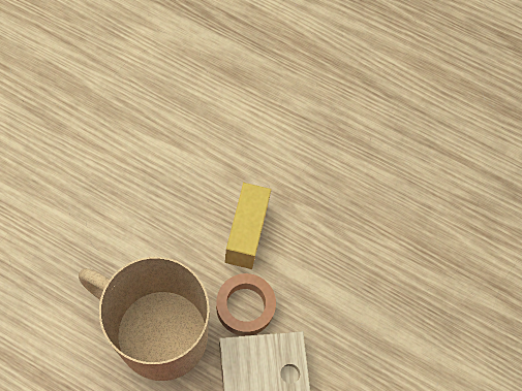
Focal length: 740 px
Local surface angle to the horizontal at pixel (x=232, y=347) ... 0 degrees
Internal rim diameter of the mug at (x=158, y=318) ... 7.4 centimeters
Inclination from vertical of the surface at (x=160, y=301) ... 90 degrees
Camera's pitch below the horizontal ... 68 degrees
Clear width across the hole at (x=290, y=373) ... 1.5 centimeters
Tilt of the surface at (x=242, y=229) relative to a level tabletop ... 0 degrees
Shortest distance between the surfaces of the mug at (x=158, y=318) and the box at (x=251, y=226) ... 4.3 centimeters
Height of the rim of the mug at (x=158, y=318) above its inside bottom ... 9.7 centimeters
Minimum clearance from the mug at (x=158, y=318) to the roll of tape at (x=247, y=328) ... 1.1 centimeters
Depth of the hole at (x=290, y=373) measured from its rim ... 1.1 centimeters
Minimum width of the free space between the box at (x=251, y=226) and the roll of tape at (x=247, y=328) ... 0.9 centimeters
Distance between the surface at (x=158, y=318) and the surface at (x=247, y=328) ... 7.5 centimeters
